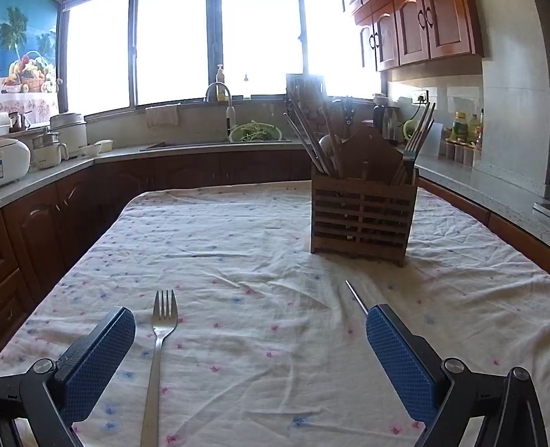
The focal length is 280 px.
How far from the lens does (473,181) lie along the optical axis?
2.254ft

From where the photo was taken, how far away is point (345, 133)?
68.06 inches

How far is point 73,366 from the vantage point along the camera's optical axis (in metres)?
0.059

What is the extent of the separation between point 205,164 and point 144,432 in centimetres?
131.5

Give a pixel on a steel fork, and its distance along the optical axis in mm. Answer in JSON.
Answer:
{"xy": [156, 364], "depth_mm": 208}

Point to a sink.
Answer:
(216, 141)

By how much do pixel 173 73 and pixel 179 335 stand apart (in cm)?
210.8

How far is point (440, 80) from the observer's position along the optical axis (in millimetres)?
1296

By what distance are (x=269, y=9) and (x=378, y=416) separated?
7.702 feet

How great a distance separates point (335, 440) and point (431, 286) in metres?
0.244

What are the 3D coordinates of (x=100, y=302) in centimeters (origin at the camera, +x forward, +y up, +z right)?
(28.1, -9.5, -20.8)

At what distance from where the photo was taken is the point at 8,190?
71.2 cm

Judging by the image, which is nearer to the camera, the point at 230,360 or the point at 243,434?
the point at 243,434

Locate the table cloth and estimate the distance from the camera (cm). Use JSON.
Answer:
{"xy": [262, 255], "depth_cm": 40.4}

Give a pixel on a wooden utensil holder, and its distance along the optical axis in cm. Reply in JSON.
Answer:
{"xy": [361, 214], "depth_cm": 37.2}

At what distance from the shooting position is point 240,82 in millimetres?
1827

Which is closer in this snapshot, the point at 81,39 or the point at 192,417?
the point at 192,417

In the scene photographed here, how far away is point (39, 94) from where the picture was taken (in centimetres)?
136.5

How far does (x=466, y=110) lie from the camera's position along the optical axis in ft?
3.686

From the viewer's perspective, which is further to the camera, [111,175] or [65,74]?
[65,74]

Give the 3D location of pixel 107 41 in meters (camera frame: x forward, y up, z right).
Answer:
(1.601, 1.479, -1.301)
